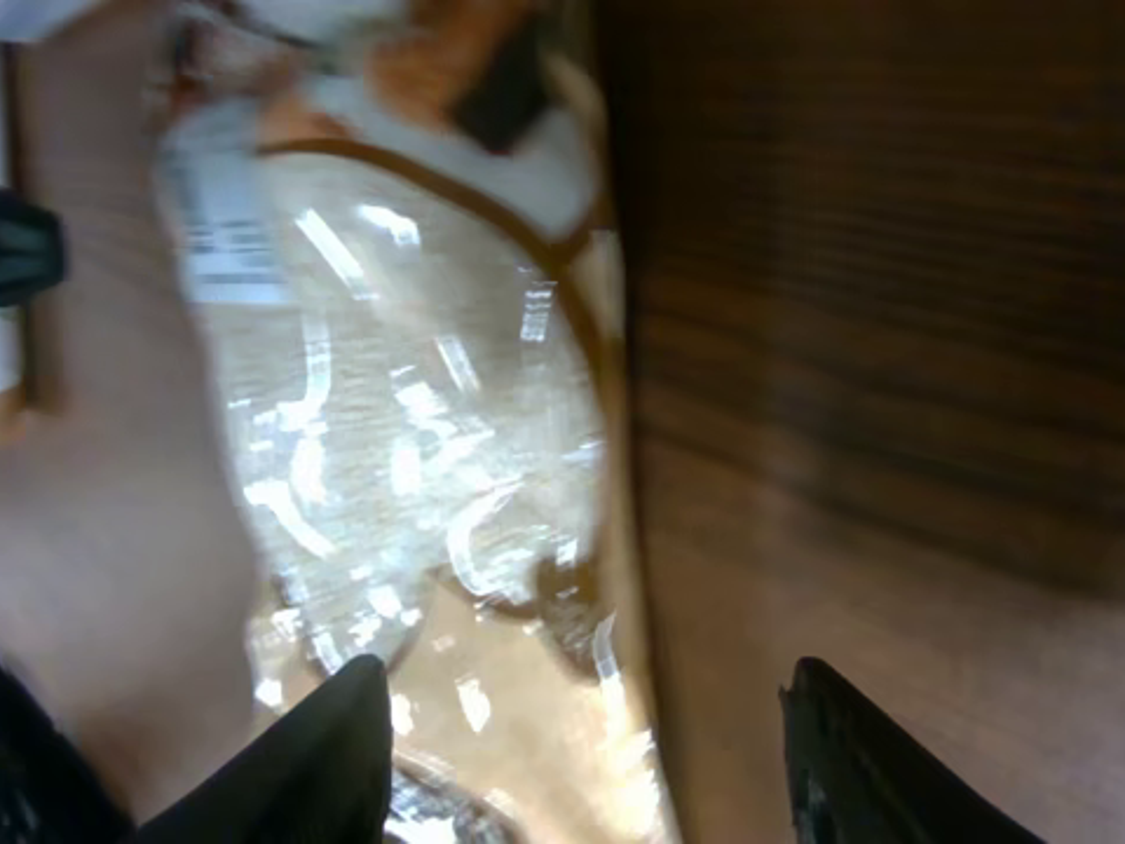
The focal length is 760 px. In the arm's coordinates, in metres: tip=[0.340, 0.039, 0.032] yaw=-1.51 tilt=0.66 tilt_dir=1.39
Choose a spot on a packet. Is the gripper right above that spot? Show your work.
Packet: pixel (383, 172)
Spot straight below the gripper: (732, 574)
Error right in the image ≈ -0.053 m
Error up in the image ≈ 0.064 m
Image right, in the arm's axes = (cos(yaw), sin(yaw)) = (cos(-1.51), sin(-1.51)) = (0.061, -0.998)
Image up, in the arm's axes = (-sin(yaw), cos(yaw)) = (0.998, 0.061)
Move = error right * image right + error up * image up = -0.053 * (0.061, -0.998) + 0.064 * (0.998, 0.061) = (0.061, 0.057) m
New position = tip + move = (0.340, 0.039) + (0.061, 0.057) = (0.401, 0.096) m
Distance to move = sqrt(0.061^2 + 0.057^2) = 0.083 m
Lined up (within 0.02 m)? 0.083 >= 0.02, so no
